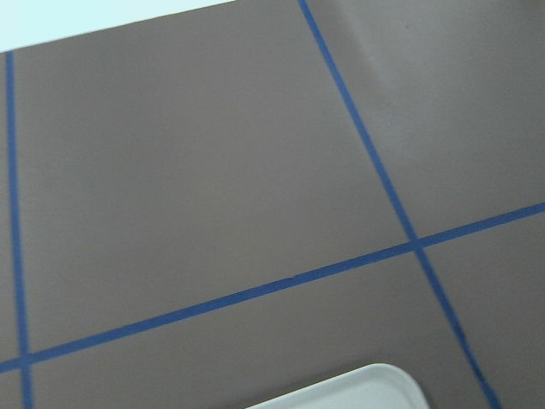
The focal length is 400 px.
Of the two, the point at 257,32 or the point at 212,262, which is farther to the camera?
the point at 257,32

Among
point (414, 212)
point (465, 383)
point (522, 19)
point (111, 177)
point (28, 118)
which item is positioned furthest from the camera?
point (522, 19)

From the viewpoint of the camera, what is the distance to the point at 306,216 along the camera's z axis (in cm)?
42.7

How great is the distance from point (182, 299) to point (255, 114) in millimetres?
230

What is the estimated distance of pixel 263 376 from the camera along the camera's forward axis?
1.194 feet

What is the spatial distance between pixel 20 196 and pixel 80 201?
2.78 inches

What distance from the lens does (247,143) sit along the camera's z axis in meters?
0.467

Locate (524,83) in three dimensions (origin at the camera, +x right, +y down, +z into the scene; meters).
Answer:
(0.309, -0.148, 0.491)

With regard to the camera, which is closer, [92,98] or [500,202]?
[500,202]

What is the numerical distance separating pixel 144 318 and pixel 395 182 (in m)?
0.296

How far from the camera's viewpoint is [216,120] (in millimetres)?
482

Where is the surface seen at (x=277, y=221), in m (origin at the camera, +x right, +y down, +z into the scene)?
(0.006, 0.018, 0.426)

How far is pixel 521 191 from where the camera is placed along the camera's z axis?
43.1cm

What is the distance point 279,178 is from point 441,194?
0.579 feet

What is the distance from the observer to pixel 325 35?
532 mm

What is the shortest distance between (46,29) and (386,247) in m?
0.535

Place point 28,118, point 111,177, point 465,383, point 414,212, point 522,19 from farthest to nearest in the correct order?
point 522,19
point 28,118
point 111,177
point 414,212
point 465,383

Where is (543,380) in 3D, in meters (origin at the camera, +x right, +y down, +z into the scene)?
(0.243, 0.157, 0.354)

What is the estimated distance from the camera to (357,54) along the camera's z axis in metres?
0.517

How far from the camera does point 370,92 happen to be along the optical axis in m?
0.492

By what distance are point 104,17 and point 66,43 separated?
64 mm

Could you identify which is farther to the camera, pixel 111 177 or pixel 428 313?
pixel 111 177

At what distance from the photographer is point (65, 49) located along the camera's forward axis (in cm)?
53.6
